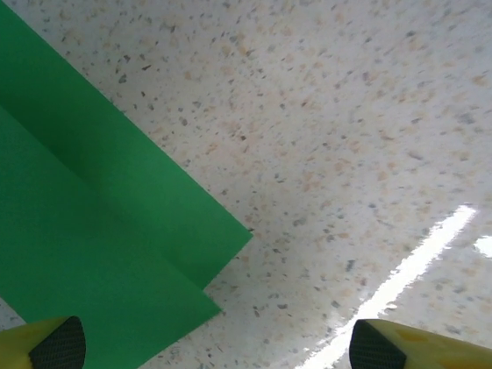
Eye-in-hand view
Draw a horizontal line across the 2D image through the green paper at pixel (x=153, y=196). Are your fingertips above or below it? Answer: Below
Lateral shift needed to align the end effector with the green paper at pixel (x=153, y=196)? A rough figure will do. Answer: 3 cm left
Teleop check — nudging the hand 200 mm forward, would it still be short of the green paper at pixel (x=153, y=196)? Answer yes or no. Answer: No
